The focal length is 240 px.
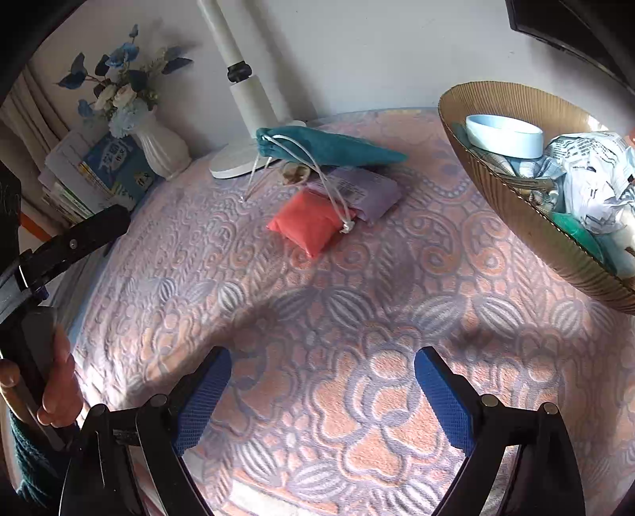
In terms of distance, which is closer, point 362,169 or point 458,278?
point 458,278

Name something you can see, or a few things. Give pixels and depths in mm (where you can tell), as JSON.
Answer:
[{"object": "teal drawstring bag", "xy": [330, 149], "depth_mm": 172}, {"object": "lilac packet", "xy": [361, 193], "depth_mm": 178}, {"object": "gold ribbed bowl", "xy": [512, 187]}, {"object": "red soft pouch", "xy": [308, 224], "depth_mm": 183}]

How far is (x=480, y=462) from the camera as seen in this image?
0.040m

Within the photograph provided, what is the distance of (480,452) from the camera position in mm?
43

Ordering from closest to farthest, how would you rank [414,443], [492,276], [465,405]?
[465,405]
[414,443]
[492,276]

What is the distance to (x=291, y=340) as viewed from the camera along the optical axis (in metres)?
0.159

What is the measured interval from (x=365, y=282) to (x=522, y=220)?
10.7 cm

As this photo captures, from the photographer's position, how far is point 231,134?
16.37 inches

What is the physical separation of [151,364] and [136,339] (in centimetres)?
4.9

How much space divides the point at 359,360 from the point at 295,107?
16.22 inches

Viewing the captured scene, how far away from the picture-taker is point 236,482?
0.115 metres

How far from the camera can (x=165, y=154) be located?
0.387 meters

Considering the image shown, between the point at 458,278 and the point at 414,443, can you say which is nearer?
the point at 414,443

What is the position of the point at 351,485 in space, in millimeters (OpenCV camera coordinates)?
(17, 113, 101)

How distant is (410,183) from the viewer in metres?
0.196

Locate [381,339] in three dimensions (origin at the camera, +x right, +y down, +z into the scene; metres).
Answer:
(0.037, 0.035, 0.141)

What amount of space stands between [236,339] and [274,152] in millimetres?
152

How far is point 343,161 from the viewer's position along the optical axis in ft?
0.600
